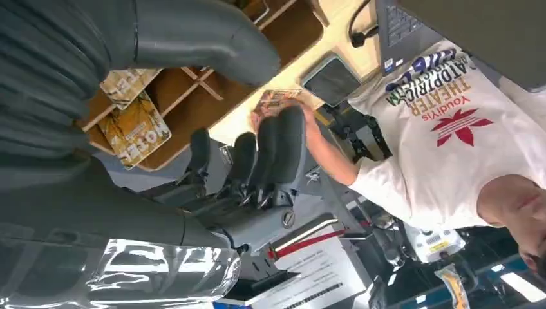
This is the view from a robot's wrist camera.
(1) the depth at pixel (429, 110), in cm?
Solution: About 77 cm
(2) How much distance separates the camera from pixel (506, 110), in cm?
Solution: About 70 cm
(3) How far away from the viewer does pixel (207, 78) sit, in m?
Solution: About 0.22 m
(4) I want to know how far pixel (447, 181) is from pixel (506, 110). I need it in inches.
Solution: About 9 in
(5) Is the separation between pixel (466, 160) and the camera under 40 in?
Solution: Yes
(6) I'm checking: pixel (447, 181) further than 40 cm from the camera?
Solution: Yes
